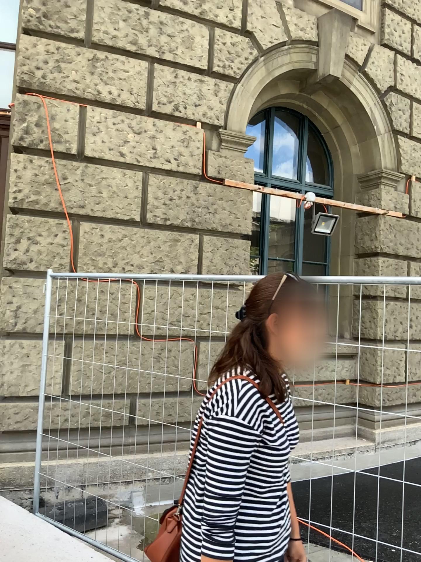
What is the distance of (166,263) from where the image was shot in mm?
4273

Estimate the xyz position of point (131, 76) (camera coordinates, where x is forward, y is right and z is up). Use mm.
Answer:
(4219, -719, 1822)

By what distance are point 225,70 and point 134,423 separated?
11.3 ft

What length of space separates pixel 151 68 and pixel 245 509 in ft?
13.2

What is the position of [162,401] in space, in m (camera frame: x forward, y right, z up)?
(4.17, -0.44, -1.09)

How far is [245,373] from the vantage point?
127cm

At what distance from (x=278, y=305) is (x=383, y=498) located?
1361 millimetres

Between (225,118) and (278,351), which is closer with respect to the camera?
(278,351)

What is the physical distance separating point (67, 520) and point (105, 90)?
11.6 ft

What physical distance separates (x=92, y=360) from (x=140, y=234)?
3.84 feet

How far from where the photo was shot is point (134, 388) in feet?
13.5

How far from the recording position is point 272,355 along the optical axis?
4.32ft

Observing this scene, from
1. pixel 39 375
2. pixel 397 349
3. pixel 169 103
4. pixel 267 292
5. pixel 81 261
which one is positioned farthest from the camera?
pixel 169 103

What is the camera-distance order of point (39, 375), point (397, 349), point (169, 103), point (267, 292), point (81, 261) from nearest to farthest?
point (267, 292), point (397, 349), point (39, 375), point (81, 261), point (169, 103)

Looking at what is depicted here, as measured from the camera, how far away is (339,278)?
87.4 inches

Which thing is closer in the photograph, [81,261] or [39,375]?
[39,375]

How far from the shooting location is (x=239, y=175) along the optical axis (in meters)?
4.62

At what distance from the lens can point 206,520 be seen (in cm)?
115

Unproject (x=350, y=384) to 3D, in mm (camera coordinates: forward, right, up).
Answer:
(2209, 657, -494)

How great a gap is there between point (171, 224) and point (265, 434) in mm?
3221

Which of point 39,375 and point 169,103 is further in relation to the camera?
point 169,103

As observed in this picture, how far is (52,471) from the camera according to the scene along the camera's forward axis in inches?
150

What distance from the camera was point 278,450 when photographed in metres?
1.34
